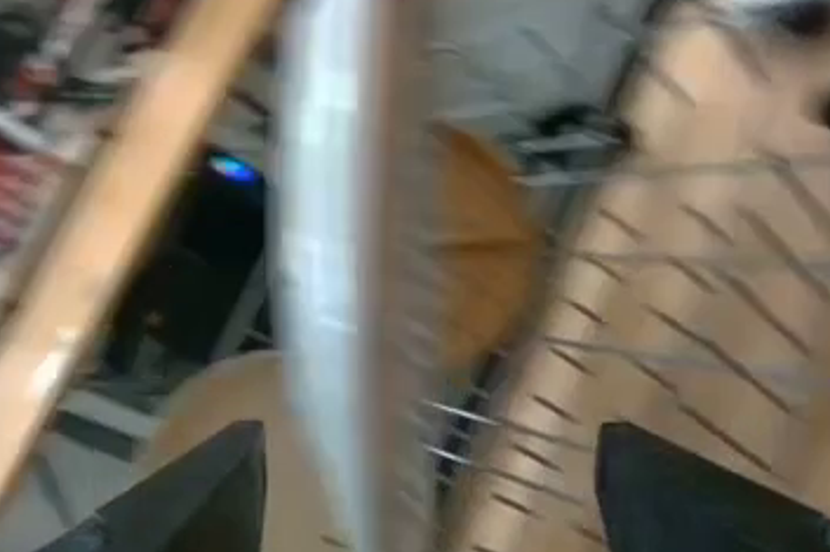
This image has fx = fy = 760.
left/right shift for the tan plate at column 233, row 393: 9.6cm left
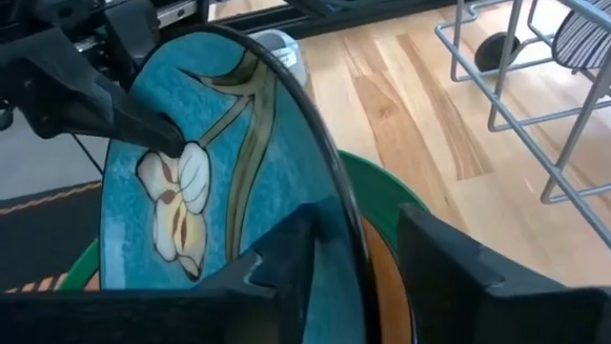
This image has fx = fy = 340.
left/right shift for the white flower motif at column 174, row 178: 9.5cm left
